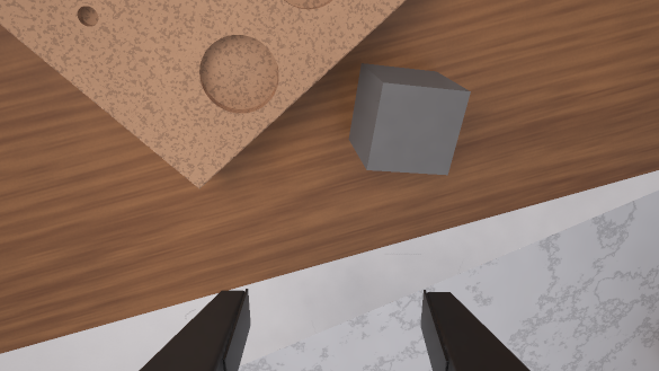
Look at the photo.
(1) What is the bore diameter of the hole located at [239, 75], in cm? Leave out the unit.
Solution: 2.4
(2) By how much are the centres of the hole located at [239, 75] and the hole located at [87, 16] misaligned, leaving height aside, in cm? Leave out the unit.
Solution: 4.3
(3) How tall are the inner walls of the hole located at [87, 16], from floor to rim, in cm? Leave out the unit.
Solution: 0.3
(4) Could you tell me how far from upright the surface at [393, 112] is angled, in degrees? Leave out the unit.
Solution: 90
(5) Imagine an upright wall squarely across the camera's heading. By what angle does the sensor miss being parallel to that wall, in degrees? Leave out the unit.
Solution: 62
